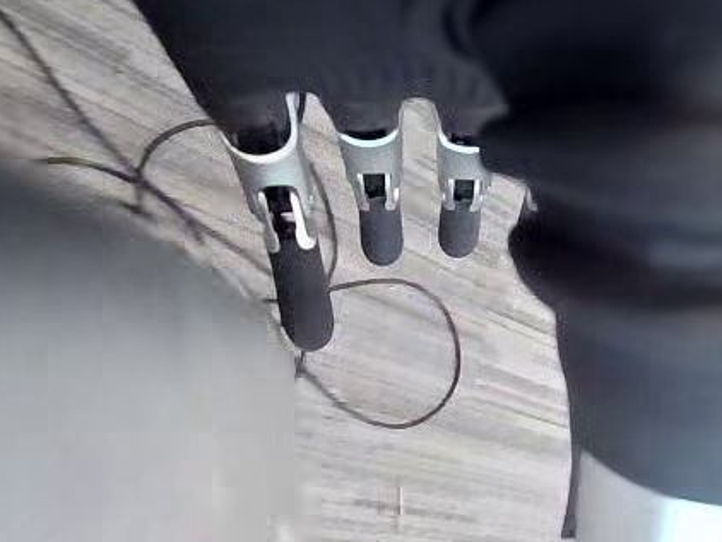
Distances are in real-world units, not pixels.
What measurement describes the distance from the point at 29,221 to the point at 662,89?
10.6 cm

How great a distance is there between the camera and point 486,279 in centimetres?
76.6

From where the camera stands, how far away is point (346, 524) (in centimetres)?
66.0

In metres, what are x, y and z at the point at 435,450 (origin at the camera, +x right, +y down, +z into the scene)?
(0.105, 0.255, 0.711)

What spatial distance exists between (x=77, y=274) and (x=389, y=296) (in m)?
0.616

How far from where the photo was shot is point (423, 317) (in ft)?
2.398

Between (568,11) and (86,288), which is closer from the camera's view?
(568,11)

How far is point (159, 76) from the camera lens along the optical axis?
2.104ft

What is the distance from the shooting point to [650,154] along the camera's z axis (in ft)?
0.162

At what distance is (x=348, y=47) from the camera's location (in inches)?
3.30

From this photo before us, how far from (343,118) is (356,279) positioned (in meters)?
0.562

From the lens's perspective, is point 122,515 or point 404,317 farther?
point 404,317

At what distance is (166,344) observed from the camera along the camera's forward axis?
12.6 cm

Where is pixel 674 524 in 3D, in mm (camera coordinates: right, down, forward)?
(43, 34, 63)

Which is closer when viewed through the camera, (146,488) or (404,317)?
(146,488)

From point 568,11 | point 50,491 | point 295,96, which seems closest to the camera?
point 568,11

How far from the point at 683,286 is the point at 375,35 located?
5.5 centimetres

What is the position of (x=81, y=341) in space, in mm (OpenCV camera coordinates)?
(-51, 14, 106)

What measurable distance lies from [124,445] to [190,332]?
0.033 meters

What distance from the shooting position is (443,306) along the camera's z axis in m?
0.740

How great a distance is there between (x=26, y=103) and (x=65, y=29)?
8.8cm

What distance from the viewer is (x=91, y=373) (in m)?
0.107

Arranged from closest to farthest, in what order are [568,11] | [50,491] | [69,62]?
[568,11]
[50,491]
[69,62]
